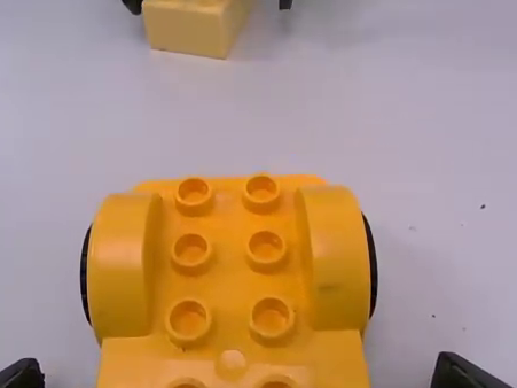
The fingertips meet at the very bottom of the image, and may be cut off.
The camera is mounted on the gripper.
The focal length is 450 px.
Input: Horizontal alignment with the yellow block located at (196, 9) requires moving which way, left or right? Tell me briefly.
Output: left
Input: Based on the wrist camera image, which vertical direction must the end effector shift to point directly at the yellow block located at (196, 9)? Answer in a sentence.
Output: Head up to aim at the yellow block located at (196, 9).
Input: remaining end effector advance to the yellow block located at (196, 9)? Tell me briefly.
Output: Roughly 0.113 meters.
